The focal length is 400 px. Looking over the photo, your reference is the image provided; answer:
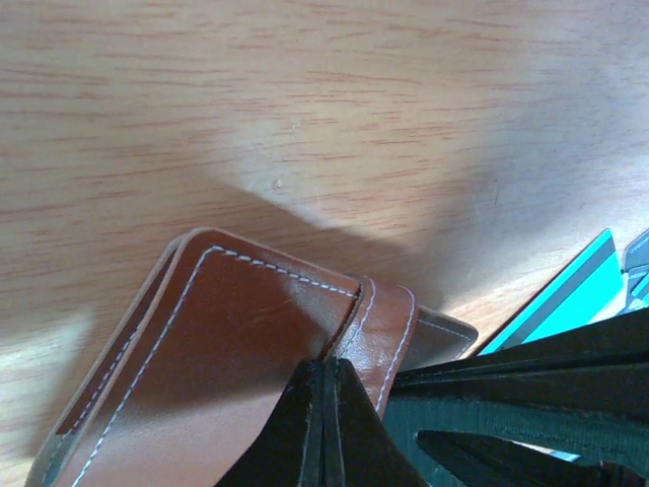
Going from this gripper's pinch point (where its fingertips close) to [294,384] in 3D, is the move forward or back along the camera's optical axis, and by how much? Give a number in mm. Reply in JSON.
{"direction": "back", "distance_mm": 17}

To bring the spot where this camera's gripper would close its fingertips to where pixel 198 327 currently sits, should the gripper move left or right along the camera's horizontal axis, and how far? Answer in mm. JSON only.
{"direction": "left", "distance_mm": 25}

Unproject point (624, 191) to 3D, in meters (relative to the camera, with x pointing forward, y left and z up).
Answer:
(0.152, -0.117, 0.019)

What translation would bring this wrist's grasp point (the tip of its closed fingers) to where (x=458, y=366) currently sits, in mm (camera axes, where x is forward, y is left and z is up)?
(13, -37, -1)

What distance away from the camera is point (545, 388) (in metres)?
0.084

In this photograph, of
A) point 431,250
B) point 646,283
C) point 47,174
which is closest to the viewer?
point 47,174

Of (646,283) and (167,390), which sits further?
(646,283)

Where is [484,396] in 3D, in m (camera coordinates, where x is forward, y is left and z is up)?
(0.091, -0.037, -0.036)

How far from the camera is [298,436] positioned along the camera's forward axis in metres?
0.061

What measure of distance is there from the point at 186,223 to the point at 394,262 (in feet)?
0.198

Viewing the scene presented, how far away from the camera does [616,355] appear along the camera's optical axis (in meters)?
0.089

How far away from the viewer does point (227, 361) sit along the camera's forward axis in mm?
83

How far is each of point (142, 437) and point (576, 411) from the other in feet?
0.279

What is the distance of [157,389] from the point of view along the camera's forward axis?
0.077 meters

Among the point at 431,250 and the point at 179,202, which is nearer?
the point at 179,202

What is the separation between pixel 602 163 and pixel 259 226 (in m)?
0.123

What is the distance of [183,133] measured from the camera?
2.80 inches

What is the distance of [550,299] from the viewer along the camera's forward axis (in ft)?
0.549

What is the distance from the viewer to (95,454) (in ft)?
0.245

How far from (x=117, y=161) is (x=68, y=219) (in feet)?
0.045

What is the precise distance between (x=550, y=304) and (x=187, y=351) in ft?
0.508

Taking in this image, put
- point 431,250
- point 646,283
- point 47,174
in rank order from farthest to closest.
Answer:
point 646,283
point 431,250
point 47,174

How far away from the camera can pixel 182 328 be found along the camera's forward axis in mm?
75

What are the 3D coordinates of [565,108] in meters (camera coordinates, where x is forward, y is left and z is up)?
(0.113, -0.070, 0.038)

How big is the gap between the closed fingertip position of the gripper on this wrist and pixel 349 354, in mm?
9

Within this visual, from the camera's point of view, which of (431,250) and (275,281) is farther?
(431,250)
